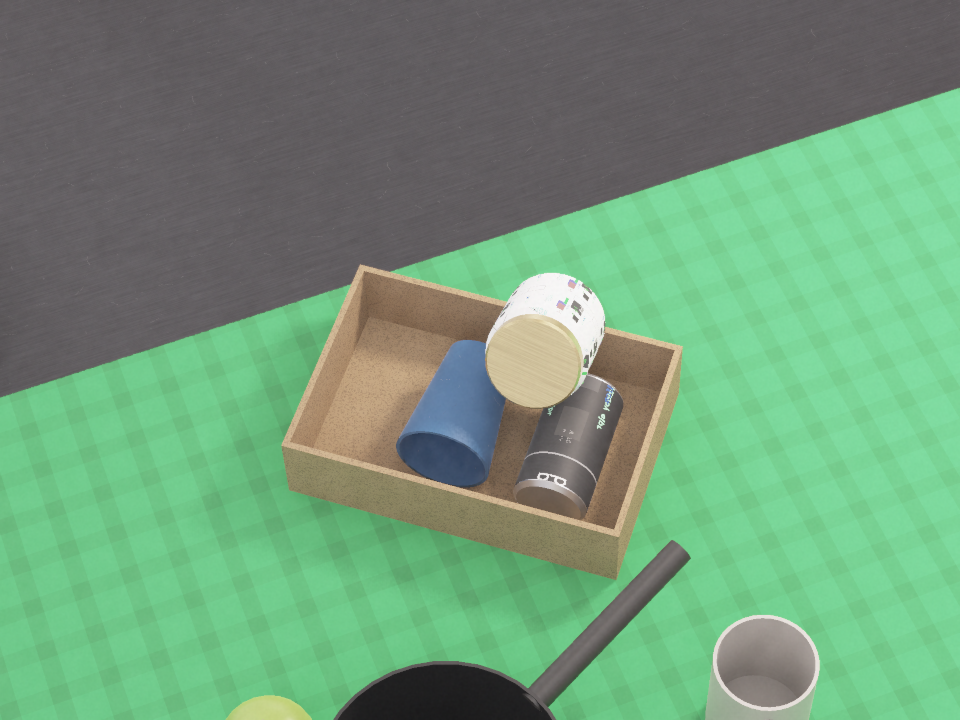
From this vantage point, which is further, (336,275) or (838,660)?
(336,275)

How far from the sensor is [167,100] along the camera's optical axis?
139.35 inches

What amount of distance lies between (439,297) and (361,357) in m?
0.098

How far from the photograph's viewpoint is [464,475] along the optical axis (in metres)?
2.080

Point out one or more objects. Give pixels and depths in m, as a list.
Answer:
- cup (455,421): 2.024 m
- jar (544,340): 1.972 m

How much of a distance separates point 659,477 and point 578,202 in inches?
53.93

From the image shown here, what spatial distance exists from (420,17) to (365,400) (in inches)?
62.47

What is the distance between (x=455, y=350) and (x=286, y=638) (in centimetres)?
29.2

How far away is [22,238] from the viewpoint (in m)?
3.403

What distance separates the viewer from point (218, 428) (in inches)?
83.68

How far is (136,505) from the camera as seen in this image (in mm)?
2083

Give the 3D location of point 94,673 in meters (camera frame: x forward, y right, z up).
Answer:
(1.993, -0.324, -0.264)

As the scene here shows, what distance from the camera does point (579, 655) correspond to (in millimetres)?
1856

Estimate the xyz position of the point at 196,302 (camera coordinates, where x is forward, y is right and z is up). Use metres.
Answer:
(3.333, -0.399, 0.081)

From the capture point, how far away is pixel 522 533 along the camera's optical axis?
201.6 cm

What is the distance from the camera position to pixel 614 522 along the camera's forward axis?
205.9 cm

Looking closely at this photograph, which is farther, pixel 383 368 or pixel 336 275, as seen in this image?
pixel 336 275
